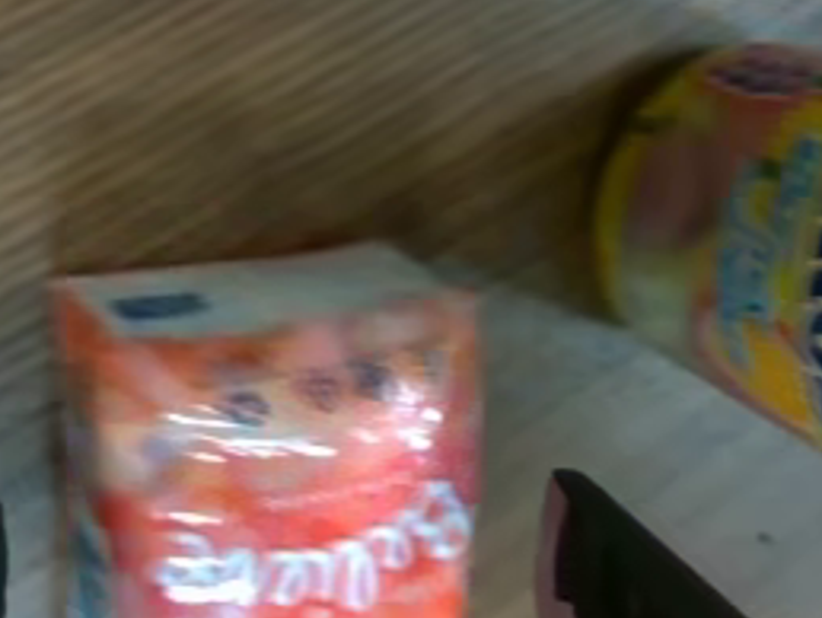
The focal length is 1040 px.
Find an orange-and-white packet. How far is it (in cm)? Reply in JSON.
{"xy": [275, 393], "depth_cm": 12.0}
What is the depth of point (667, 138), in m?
0.161
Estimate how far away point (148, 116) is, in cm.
14.0
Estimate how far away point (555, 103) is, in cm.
16.5
